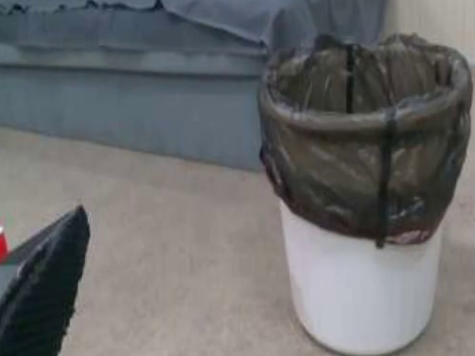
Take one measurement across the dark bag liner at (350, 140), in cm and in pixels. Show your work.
Physical size ≈ 23.0 cm
Endpoints: (262, 140), (467, 140)
Size in pixels = 467 - 262 = 205 px
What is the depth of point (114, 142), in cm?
126.7
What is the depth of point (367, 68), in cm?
64.7
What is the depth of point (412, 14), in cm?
149.5
